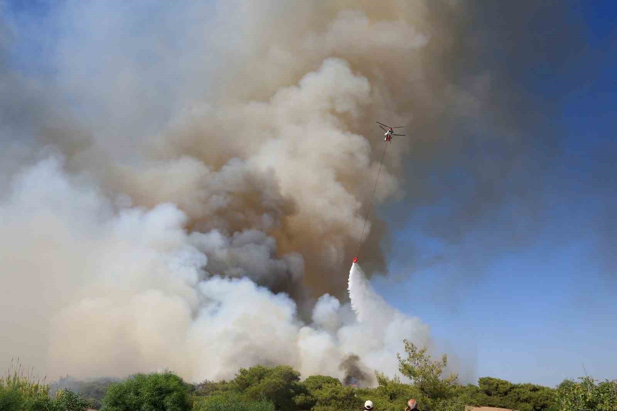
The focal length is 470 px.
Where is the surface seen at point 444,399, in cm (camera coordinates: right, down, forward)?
(668, 955, 2292)

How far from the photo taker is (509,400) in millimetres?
38344

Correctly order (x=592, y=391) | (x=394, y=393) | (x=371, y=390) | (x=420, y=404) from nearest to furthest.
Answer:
(x=592, y=391) → (x=420, y=404) → (x=394, y=393) → (x=371, y=390)

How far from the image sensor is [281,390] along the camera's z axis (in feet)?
94.4

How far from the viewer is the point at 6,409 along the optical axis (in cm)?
2228

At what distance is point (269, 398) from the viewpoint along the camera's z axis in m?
27.9

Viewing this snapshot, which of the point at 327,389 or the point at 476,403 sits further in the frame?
the point at 476,403

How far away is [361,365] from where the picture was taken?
4628 cm

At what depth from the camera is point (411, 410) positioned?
10398mm

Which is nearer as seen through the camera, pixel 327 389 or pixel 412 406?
pixel 412 406

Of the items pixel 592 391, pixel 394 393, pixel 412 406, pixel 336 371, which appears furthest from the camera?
pixel 336 371

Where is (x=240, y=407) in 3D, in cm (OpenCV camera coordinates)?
(-314, 925, 2131)

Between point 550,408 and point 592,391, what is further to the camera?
point 550,408

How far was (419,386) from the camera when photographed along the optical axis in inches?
912

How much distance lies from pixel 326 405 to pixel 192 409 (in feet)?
27.8

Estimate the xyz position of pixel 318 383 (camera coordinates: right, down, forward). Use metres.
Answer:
(0.68, 12.29, 32.19)

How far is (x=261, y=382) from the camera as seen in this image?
29.2 meters

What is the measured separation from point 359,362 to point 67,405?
29.2 m

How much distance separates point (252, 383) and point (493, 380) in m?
23.0

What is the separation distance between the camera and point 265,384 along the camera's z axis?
2834 cm

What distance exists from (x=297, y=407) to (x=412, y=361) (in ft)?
31.0

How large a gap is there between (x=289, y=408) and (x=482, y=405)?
19595 millimetres

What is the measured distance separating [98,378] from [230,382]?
1245 centimetres
